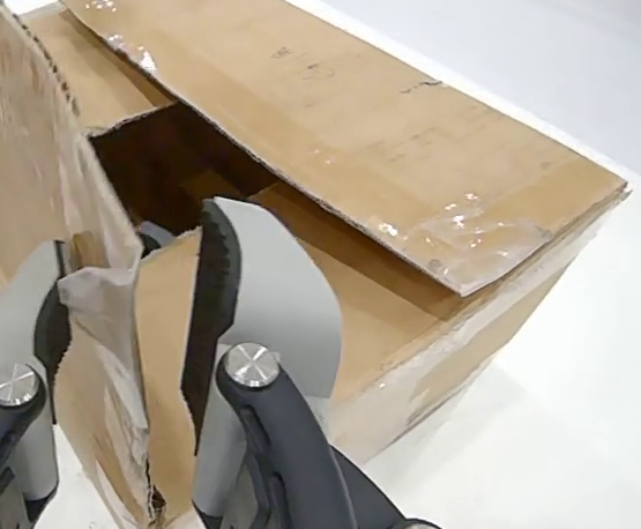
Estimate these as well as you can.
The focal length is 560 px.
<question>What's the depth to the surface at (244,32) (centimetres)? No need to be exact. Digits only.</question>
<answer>32</answer>
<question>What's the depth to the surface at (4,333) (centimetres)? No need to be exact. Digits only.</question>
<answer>9</answer>
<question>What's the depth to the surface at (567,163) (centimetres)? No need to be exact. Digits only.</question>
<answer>27</answer>
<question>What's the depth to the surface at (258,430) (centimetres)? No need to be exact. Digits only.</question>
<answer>8</answer>
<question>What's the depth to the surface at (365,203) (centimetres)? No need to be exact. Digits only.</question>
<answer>23</answer>
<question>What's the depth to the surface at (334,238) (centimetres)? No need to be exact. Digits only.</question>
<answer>25</answer>
